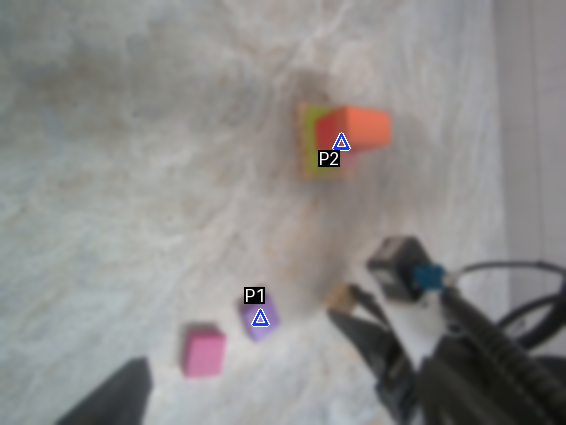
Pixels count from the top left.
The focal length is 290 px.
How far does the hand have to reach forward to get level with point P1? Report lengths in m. 0.136
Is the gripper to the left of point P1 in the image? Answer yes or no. No.
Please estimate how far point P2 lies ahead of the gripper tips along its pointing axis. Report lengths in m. 0.204
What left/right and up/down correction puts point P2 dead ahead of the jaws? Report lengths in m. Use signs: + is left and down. (-0.057, -0.020)
